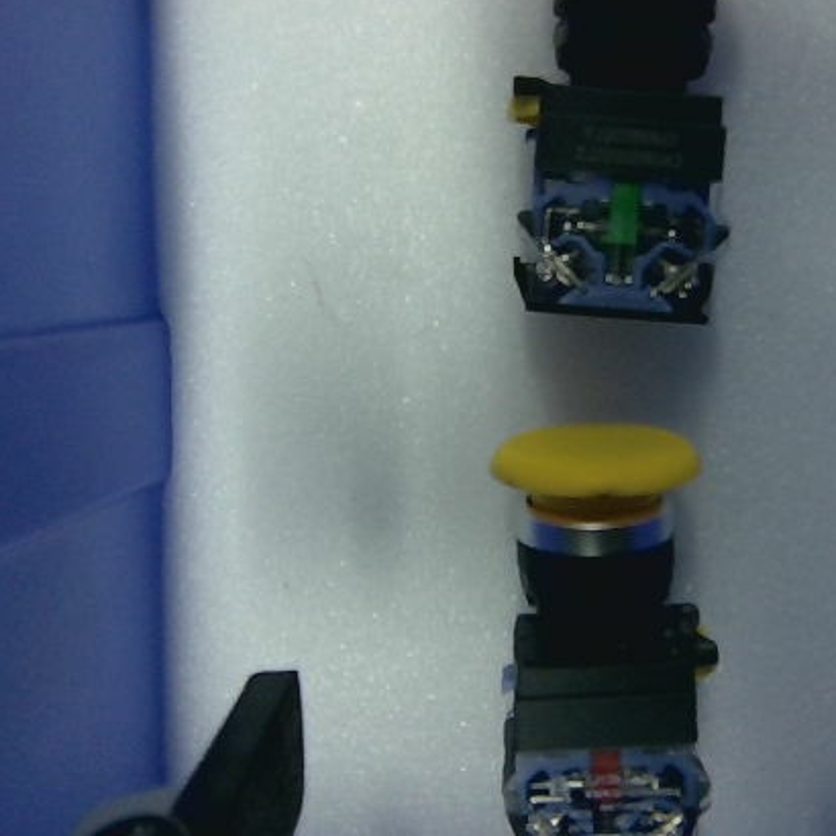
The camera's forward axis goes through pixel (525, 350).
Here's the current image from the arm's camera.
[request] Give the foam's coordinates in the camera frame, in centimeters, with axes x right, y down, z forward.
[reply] (-3.4, -6.8, 18.9)
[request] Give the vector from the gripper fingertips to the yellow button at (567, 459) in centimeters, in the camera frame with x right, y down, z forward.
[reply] (-0.5, -3.8, 1.2)
